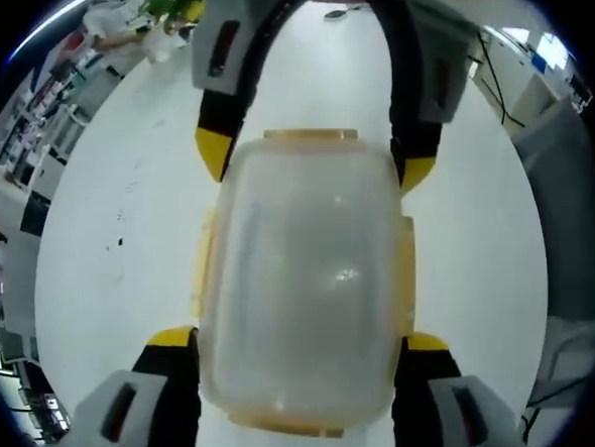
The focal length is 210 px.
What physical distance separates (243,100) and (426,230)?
6.99 inches

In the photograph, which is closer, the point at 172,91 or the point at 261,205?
the point at 261,205

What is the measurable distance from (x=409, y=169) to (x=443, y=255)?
4.17 inches

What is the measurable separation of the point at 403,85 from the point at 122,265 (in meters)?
0.321

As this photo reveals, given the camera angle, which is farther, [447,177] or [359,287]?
[447,177]

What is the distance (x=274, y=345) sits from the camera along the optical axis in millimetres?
130

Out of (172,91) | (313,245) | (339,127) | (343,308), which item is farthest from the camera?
(172,91)

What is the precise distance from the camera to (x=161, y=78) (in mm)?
383

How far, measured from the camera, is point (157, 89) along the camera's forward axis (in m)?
0.355

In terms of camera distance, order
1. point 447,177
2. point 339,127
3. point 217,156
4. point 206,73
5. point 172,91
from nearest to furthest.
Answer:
point 206,73 → point 217,156 → point 447,177 → point 339,127 → point 172,91

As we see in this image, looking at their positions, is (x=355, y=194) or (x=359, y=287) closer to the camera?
(x=359, y=287)

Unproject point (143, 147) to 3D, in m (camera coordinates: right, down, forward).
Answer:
(-0.256, -0.129, 0.271)

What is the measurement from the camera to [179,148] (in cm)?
24.9

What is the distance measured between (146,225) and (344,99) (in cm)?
29.5

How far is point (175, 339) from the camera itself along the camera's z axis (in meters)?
0.077

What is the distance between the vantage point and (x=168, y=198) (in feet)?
0.725

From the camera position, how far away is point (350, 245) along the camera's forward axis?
0.155m

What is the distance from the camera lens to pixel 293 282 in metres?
0.149

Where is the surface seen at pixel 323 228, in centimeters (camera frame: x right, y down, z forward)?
(2.0, 0.4, 16.3)

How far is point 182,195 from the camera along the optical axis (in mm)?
219

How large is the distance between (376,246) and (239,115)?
127 mm

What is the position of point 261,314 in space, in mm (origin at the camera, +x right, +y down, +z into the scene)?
(-26, 64, 140)
